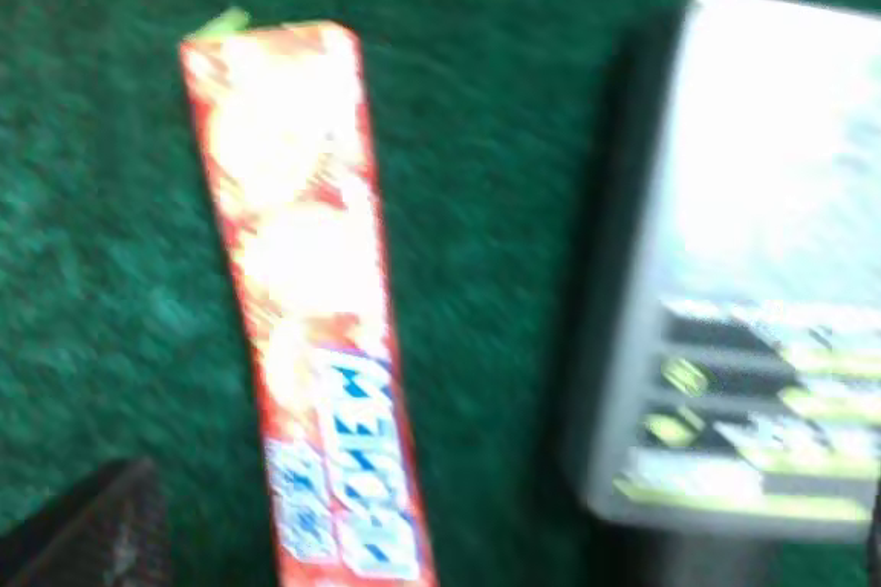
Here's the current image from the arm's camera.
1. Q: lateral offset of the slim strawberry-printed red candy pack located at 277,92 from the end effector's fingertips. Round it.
Left by 4 centimetres
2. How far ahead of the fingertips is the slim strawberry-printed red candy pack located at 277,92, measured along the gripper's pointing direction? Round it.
7 centimetres
